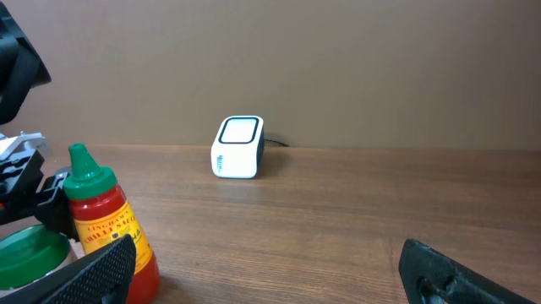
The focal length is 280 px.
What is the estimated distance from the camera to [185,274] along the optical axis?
32.5 centimetres

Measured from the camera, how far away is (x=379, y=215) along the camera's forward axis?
398 mm

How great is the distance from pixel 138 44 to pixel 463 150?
746 millimetres

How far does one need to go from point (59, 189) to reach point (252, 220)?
0.801 ft

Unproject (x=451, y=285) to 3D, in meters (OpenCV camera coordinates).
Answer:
(0.047, 0.034, 0.069)

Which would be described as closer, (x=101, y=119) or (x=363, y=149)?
(x=363, y=149)

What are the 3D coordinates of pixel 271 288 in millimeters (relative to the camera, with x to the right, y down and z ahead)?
(4, 151, 300)

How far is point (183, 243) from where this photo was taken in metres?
0.374

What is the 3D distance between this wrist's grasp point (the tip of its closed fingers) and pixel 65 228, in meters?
0.241

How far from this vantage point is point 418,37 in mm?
505

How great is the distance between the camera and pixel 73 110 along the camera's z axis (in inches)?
29.02

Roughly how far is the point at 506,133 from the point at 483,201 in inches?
9.07

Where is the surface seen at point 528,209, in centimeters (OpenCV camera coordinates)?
(37.3, 8.3, 38.8)

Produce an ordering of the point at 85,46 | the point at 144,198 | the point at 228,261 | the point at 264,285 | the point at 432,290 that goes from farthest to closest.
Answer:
the point at 85,46, the point at 144,198, the point at 228,261, the point at 264,285, the point at 432,290

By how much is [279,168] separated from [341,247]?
235 mm

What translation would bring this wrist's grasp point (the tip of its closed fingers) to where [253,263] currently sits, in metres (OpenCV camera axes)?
(-0.018, 0.103, 0.238)

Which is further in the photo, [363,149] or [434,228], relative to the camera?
[363,149]

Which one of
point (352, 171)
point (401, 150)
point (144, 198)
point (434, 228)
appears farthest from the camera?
point (401, 150)

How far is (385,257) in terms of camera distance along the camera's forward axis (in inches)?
12.90

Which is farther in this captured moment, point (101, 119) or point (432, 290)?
point (101, 119)

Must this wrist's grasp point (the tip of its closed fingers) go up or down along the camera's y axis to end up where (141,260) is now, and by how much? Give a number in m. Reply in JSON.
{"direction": "down", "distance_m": 0.075}

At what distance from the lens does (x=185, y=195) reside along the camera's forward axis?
485 millimetres

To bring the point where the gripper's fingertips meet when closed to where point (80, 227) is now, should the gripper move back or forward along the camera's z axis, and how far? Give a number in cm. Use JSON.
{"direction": "forward", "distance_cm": 14.6}

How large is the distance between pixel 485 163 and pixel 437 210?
0.687 feet

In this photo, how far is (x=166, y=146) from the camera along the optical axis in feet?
2.308

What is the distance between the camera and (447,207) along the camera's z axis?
40.5 centimetres

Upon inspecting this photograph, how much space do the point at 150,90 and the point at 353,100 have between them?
1.570 ft
